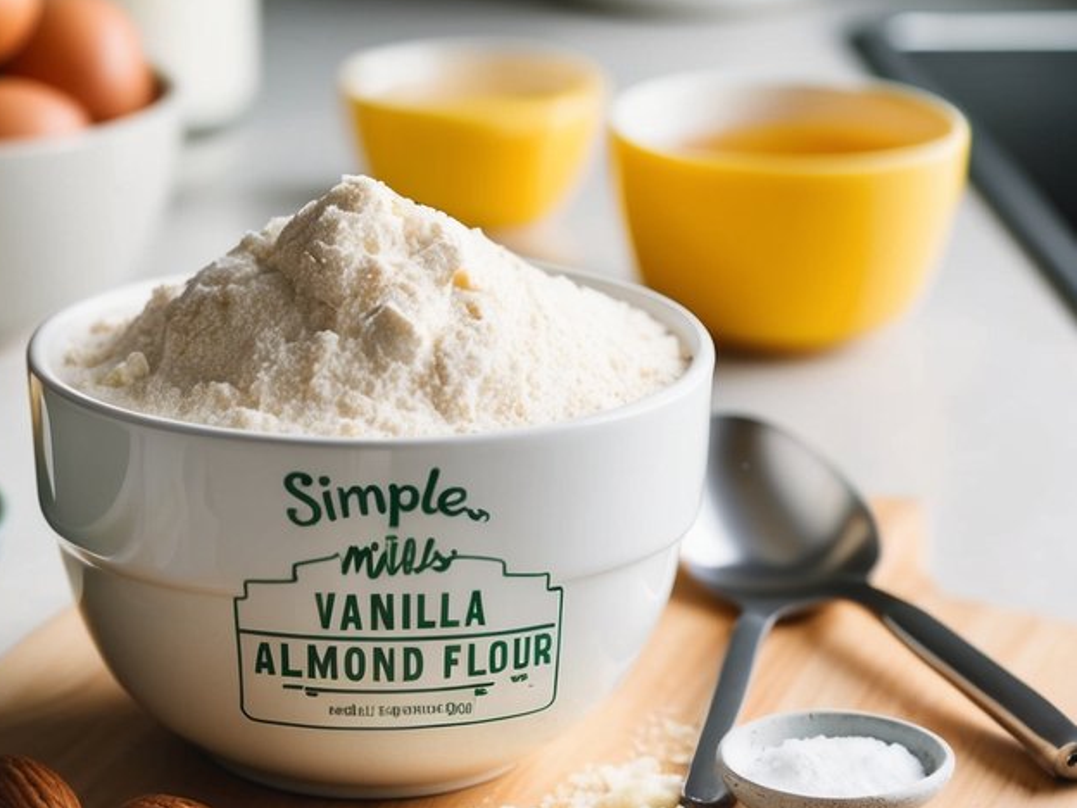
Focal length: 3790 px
The true width of the small bowl of butter at (x=475, y=125) is 76 millimeters.
The width across the orange-yellow mixing bowl at (x=786, y=201) works out to 93 millimeters.
The span of the white ceramic bowl of flour at (x=370, y=568) from edge to edge is 126 millimeters.
